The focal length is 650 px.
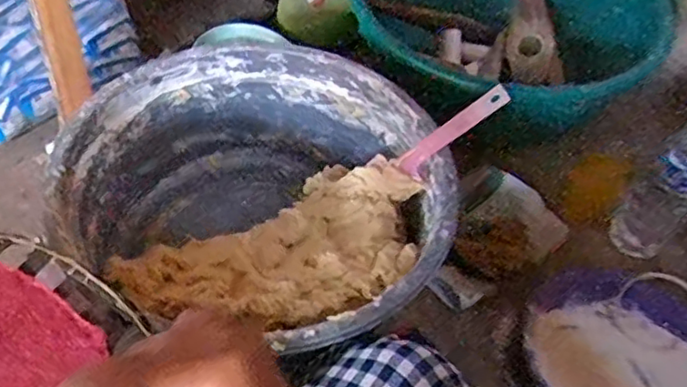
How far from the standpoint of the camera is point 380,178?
2.378ft

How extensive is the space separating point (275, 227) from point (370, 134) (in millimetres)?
185

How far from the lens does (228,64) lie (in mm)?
797

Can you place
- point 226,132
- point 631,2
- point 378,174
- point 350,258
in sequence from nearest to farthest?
point 350,258, point 378,174, point 226,132, point 631,2

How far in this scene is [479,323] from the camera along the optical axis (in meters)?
0.76

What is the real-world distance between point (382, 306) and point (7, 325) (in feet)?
1.00

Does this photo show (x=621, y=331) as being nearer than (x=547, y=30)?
Yes

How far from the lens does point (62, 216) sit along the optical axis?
600mm

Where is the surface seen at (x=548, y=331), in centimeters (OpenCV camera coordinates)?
(22.8, 15.6, 75.6)

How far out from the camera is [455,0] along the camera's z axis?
1.02 metres

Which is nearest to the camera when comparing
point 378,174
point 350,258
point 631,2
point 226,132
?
point 350,258

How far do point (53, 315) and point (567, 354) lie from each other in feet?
1.78

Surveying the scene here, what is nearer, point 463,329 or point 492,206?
point 463,329

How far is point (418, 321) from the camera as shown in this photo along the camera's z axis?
2.425 ft

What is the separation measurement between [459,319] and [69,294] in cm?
43.5

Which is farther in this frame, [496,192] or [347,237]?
[496,192]

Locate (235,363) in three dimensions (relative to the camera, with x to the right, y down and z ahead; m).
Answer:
(-0.047, 0.074, 0.279)

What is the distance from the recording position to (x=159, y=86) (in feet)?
2.53

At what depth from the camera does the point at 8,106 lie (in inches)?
33.36

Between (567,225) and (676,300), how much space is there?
0.15 m

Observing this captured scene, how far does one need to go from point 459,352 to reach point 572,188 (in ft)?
0.98

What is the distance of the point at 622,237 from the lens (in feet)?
2.74

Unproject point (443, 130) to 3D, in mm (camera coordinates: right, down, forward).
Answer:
(102, -65, 684)
